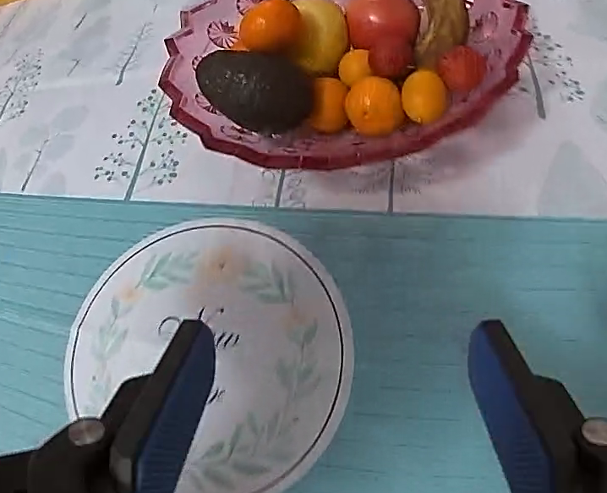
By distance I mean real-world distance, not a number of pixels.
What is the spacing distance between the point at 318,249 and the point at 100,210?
186 millimetres

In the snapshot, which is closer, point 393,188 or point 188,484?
point 188,484

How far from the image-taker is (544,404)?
0.083 meters

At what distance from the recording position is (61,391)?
330 millimetres

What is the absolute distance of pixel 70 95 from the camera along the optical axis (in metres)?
0.482

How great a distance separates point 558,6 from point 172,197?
388 millimetres

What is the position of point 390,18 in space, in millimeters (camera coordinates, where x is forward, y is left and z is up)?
(352, -64, 169)

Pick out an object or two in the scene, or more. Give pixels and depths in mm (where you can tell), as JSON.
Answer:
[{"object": "pink glass fruit bowl", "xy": [508, 34]}, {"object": "red apple", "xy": [382, 18], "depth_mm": 354}, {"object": "browned banana", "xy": [441, 20], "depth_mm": 342}, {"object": "dark avocado", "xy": [254, 89], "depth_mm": 322}]

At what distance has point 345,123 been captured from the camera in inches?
14.30

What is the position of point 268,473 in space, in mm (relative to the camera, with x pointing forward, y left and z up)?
(281, 22, -132)

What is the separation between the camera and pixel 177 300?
1.134 ft

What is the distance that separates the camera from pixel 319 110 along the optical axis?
0.353m

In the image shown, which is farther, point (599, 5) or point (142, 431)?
point (599, 5)

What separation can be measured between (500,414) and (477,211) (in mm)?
254

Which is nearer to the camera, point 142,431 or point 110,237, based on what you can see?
point 142,431

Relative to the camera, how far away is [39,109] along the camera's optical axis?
484 millimetres

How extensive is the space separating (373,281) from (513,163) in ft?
0.433

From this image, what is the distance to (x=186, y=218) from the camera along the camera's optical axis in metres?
0.376
